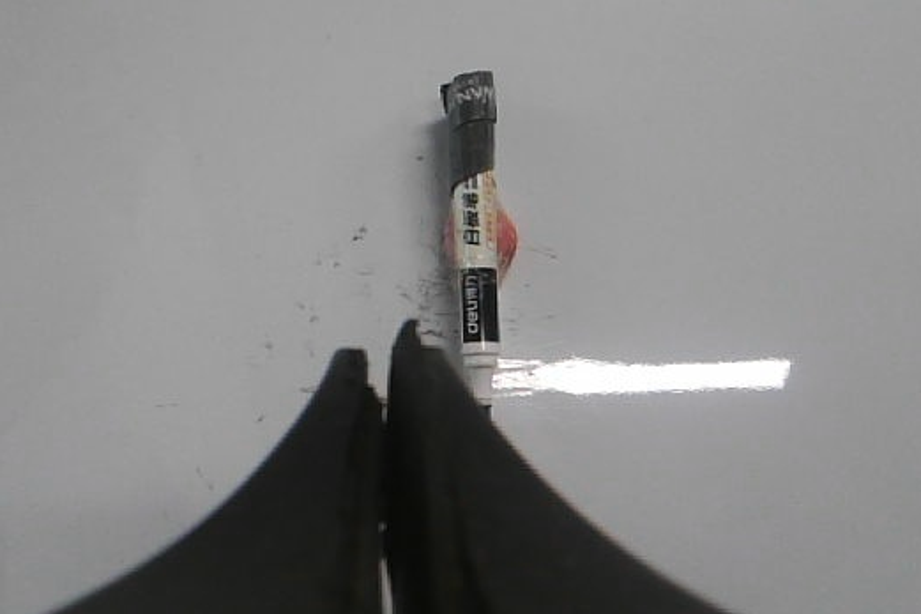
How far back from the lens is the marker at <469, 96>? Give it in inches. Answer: Approx. 13.5 in
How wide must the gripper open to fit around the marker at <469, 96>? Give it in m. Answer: Approx. 0.017 m
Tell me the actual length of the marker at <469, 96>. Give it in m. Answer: Approx. 0.127 m
